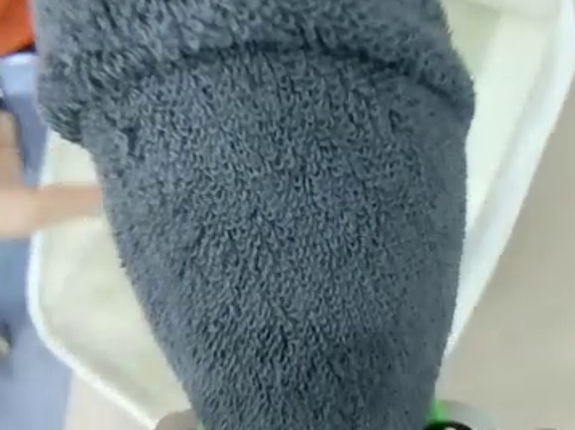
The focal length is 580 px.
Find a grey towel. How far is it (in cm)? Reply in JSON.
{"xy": [273, 188], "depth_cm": 8.2}
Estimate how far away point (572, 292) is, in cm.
32.6
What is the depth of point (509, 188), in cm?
20.8
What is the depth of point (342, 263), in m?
0.087
